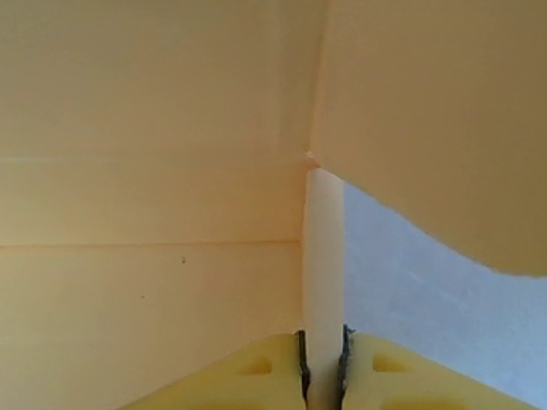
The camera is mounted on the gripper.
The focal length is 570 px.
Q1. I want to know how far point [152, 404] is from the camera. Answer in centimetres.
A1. Approximately 7.2cm.

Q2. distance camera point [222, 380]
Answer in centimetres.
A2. The depth is 7.8cm.

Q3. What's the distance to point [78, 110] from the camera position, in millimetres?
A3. About 93mm.

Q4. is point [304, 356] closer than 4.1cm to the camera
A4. No

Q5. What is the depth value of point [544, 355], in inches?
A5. Its depth is about 5.8in.

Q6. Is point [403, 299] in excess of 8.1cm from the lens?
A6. Yes

